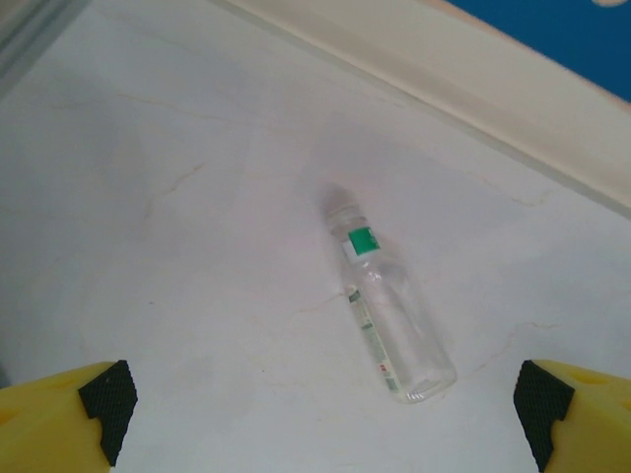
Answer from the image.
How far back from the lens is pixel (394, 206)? It's roughly 48.2 cm from the lens.
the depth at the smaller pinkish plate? This image doesn't seem to have a smaller pinkish plate in it.
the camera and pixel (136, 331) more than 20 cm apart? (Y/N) Y
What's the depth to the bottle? 38.1 cm or so.
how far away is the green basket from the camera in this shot I can't answer that: there isn't a green basket in the photo.
